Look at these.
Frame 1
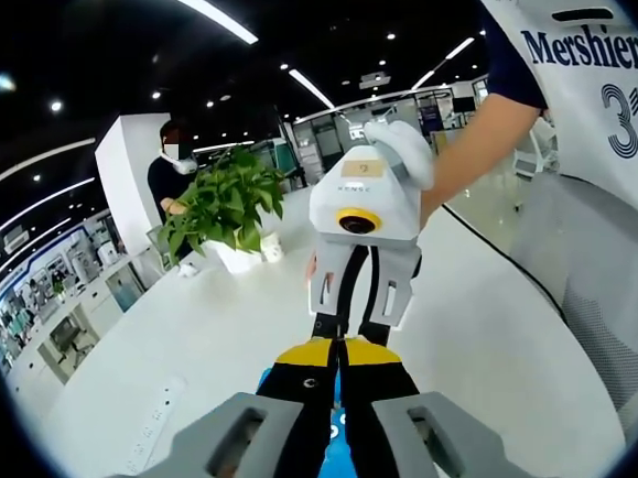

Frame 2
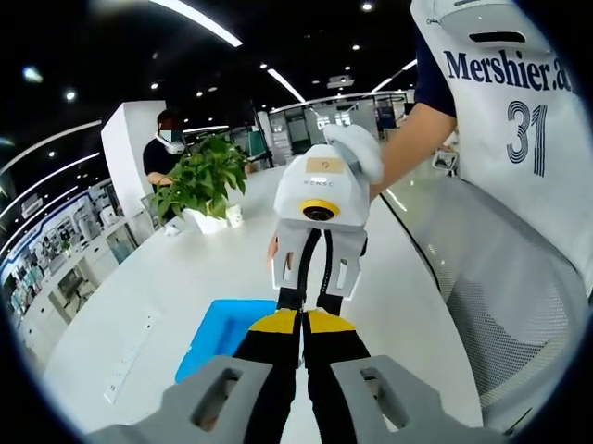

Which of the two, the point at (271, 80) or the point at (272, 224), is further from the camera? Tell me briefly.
The point at (271, 80).
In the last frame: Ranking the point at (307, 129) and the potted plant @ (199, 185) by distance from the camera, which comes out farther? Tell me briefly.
The point at (307, 129) is more distant.
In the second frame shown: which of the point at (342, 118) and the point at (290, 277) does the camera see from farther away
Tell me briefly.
It's the point at (342, 118).
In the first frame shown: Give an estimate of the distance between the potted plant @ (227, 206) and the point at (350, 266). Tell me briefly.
Approximately 0.41 metres.
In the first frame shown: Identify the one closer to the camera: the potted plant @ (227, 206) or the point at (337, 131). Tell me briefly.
Pretty sure it's the potted plant @ (227, 206).
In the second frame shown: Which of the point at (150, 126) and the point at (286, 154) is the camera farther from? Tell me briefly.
Probably the point at (286, 154).
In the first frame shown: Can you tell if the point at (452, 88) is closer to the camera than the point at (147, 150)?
No.
